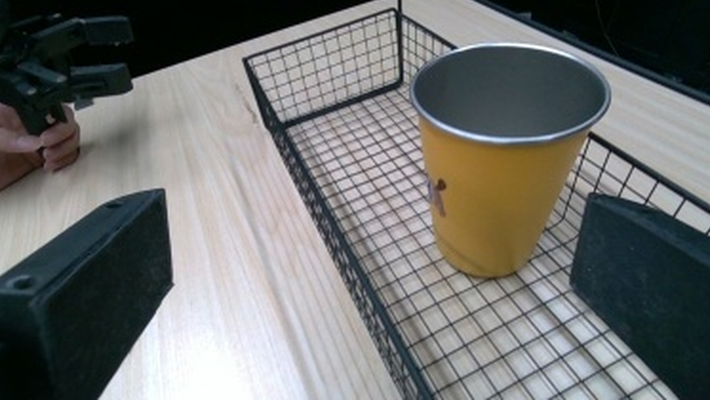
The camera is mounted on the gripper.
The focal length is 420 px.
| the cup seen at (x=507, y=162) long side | 12 cm. |
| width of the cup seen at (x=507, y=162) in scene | 8 cm. |
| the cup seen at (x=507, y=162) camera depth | 17 cm. |
